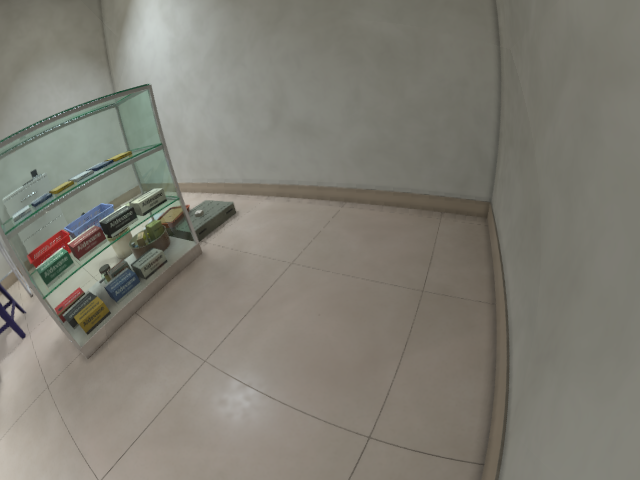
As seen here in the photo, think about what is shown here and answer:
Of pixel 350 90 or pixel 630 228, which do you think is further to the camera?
pixel 350 90

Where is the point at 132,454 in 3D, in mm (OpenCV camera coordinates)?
(-571, 653, 543)

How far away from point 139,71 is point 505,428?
10.595 ft

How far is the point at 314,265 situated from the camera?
4.146ft

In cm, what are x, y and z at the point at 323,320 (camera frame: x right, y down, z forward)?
(1.3, 28.8, 98.1)

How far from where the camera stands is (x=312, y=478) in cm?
51.9

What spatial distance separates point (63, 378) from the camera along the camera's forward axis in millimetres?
752

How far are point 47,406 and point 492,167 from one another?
7.847ft

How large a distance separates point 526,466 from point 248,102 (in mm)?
2085

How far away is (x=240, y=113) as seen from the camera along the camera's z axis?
5.727 ft

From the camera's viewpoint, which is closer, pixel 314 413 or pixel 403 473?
pixel 403 473

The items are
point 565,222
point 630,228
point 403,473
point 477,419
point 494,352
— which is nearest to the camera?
point 630,228

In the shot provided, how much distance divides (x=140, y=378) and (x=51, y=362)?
0.637m

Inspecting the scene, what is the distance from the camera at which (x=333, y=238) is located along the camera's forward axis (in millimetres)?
1434

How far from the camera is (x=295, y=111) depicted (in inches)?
62.30

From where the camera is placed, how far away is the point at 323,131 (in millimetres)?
1584

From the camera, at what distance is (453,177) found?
4.578ft

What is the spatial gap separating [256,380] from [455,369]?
24.23 inches

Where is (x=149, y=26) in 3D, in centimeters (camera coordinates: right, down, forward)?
(-144.1, -180.5, 158.3)

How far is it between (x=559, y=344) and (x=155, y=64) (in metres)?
2.865

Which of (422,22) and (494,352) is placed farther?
(422,22)

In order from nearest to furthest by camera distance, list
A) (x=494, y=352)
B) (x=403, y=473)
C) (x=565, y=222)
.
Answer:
(x=565, y=222), (x=403, y=473), (x=494, y=352)

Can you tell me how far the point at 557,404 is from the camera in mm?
282
